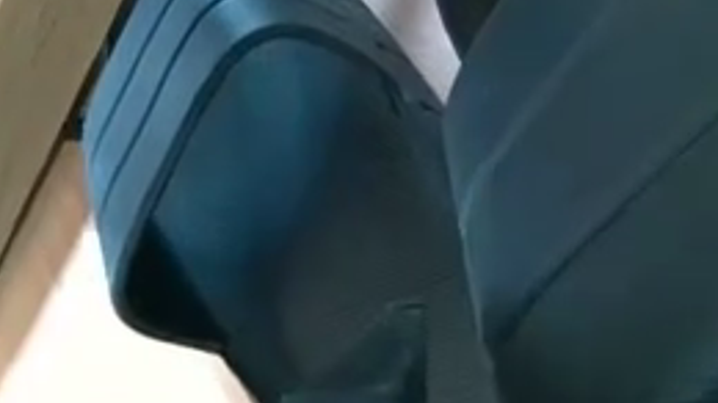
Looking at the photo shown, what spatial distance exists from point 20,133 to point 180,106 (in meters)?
0.13

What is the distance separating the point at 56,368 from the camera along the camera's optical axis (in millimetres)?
351

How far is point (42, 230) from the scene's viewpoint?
0.37 metres

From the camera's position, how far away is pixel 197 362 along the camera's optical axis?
292 mm

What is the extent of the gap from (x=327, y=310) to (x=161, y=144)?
5.9 cm

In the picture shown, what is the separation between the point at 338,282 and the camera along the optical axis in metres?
0.21

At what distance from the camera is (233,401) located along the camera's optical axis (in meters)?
0.28

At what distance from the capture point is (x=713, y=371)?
2.99 inches

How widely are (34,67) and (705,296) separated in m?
0.07

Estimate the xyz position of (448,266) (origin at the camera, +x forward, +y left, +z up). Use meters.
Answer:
(0.189, -0.019, -0.014)

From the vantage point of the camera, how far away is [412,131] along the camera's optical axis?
0.657 ft

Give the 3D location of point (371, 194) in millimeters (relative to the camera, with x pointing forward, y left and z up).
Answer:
(207, -3, 2)

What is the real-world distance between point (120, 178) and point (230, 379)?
0.07m

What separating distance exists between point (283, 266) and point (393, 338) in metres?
0.14

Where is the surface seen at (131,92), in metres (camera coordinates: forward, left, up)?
(0.243, 0.060, 0.029)

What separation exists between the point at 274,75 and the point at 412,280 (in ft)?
0.23

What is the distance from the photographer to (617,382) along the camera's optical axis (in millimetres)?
83

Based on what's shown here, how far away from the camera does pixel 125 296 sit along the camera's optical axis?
0.765 feet
